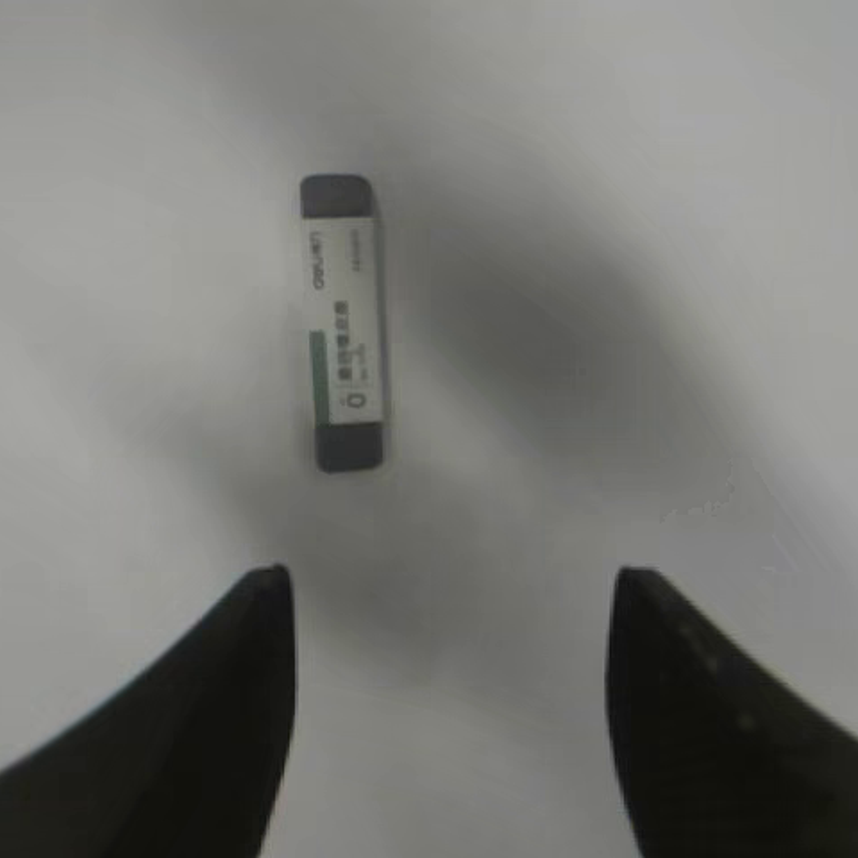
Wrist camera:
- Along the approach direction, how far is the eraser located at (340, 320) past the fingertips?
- 95 mm
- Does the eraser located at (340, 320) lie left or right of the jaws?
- Left
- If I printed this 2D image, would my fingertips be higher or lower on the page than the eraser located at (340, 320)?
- Lower
